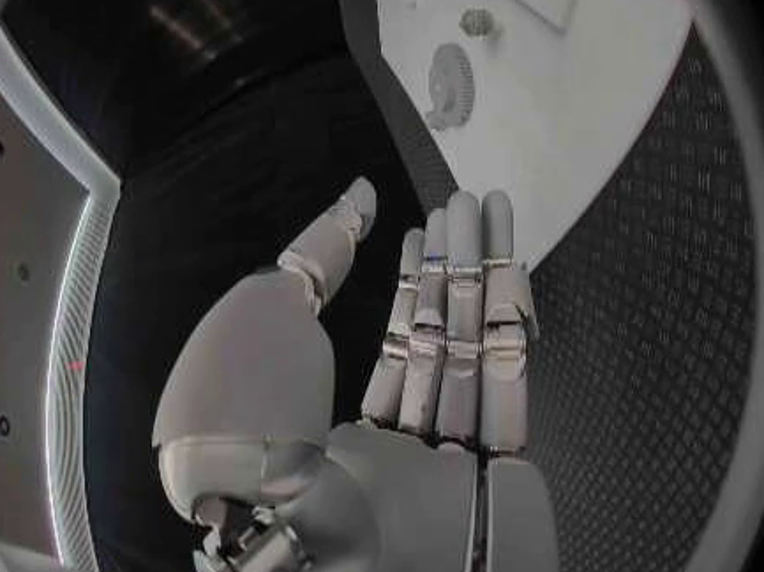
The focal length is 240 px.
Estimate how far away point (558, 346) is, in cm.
13.9
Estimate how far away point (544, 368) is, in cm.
15.9
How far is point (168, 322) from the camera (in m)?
0.832
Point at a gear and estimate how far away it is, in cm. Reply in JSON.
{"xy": [450, 80], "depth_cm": 16.1}
